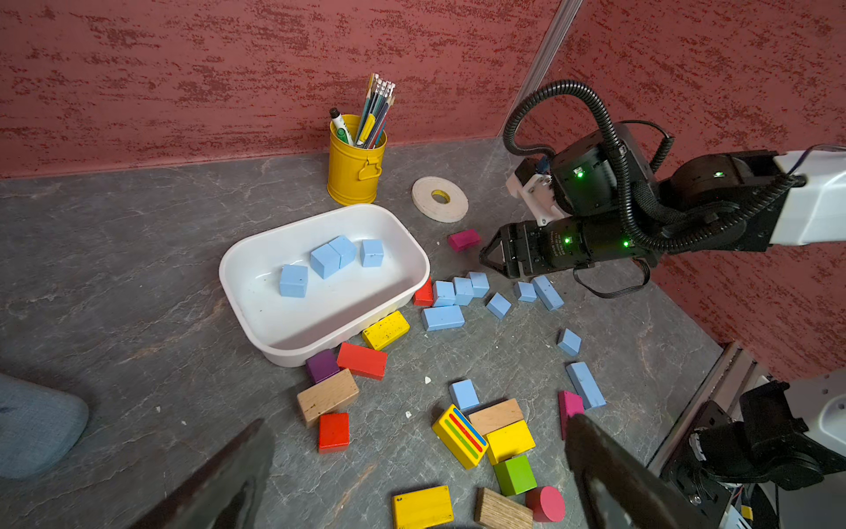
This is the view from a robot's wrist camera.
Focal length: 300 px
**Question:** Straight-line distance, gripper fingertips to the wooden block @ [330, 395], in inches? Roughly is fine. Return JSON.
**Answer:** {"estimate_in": 10}

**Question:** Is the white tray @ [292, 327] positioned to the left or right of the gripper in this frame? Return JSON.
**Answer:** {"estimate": "left"}

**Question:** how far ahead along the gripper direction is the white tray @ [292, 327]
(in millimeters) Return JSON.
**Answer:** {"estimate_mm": 243}

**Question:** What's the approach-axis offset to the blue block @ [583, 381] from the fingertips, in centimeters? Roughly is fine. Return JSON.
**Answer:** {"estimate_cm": 26}

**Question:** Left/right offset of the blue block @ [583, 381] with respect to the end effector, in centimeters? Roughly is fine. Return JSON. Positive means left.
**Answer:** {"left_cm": -24}

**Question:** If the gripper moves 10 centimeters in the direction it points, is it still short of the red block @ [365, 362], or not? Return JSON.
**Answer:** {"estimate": true}

